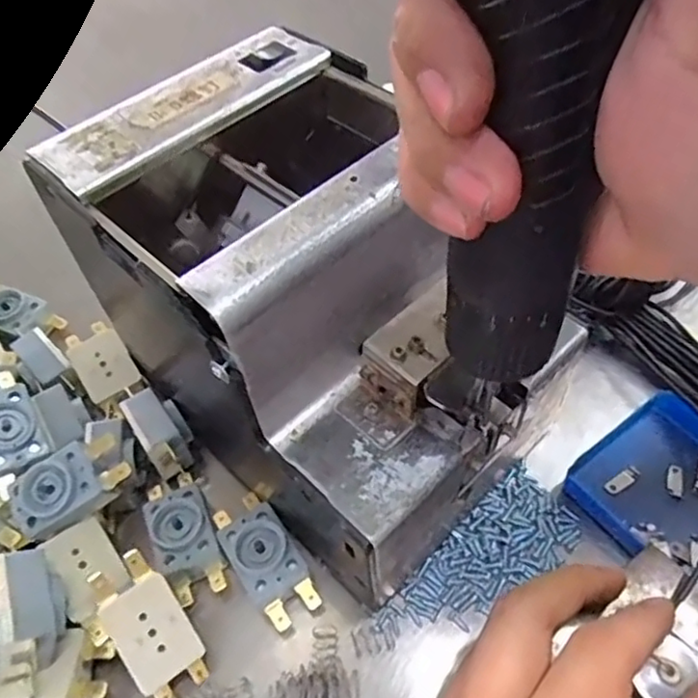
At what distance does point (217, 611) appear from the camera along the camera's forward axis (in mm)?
270

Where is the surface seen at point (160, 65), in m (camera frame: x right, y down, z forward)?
(-0.155, -0.233, 0.519)

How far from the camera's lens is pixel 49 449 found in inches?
11.27

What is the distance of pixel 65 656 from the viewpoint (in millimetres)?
241

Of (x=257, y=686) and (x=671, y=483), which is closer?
(x=257, y=686)

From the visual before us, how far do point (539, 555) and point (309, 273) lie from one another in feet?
0.543

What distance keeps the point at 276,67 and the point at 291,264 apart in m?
0.109

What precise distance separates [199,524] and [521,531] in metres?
0.140

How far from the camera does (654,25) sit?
0.342 feet

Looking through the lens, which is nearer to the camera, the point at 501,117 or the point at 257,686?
the point at 501,117

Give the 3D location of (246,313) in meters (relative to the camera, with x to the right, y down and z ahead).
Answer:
(-0.030, -0.010, 0.182)

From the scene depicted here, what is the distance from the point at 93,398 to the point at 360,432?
16.3 centimetres

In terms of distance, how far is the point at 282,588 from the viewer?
0.258 metres

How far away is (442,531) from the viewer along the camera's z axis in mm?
277

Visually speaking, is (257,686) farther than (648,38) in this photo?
Yes

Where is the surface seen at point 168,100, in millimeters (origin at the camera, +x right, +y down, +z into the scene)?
(-70, -96, 243)

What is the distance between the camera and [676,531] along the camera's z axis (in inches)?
10.64

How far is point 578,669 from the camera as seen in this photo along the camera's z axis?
0.182 meters

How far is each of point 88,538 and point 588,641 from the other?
0.199 metres

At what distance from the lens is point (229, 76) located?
0.823ft

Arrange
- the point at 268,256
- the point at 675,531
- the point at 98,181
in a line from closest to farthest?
the point at 268,256 < the point at 98,181 < the point at 675,531

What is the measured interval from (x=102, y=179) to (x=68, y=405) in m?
0.133

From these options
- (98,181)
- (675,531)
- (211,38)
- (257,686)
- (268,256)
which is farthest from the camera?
(211,38)
